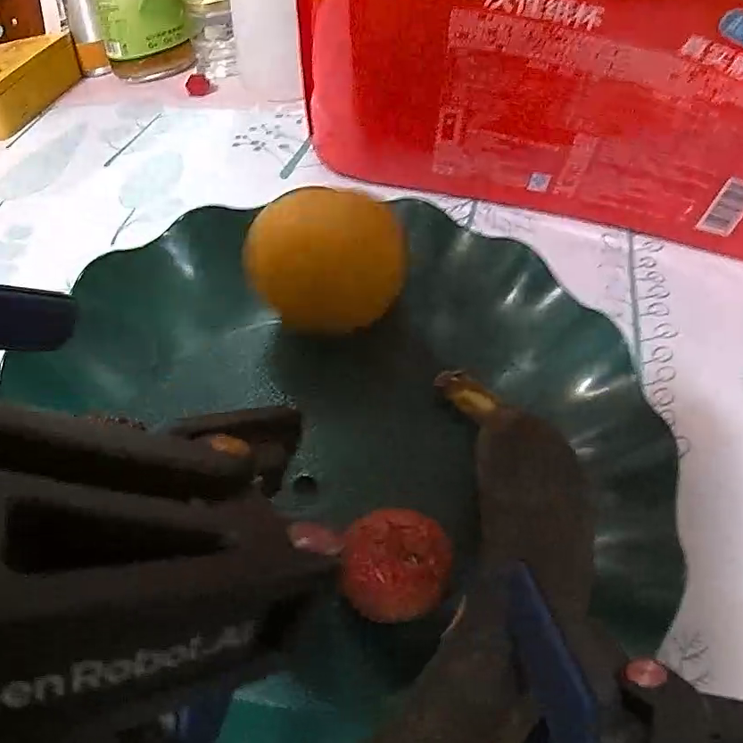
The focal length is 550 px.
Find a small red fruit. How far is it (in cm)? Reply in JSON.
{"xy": [393, 552], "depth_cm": 13.7}
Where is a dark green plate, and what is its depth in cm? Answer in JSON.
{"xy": [176, 335], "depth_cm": 19.5}
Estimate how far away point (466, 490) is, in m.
0.172
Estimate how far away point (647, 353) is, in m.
0.213
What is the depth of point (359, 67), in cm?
19.1
